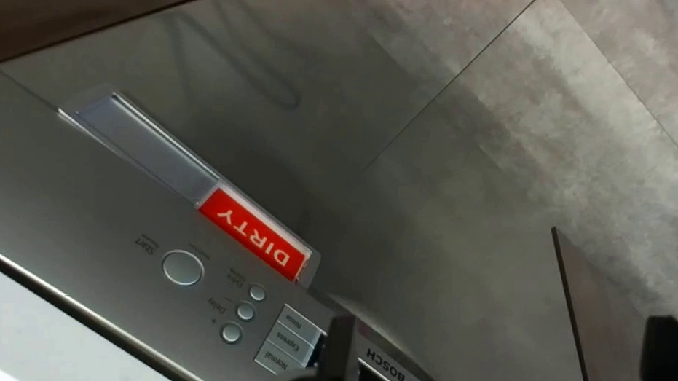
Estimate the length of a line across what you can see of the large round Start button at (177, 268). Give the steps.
Physical size ≈ 2.1 cm
Edges: (162, 268), (202, 268)
Apparent size = 202 - 162 = 40 px
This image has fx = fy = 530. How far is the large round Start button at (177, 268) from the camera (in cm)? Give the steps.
Distance from the camera = focal length · physical size / apparent size = 530 · 2.1 / 40 = 27.8 cm
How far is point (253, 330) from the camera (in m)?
0.30
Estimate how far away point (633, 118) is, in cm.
86.8
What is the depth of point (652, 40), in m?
0.81
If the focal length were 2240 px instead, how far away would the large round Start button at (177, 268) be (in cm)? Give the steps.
Distance from the camera = focal length · physical size / apparent size = 2240 · 2.1 / 40 = 117.6 cm
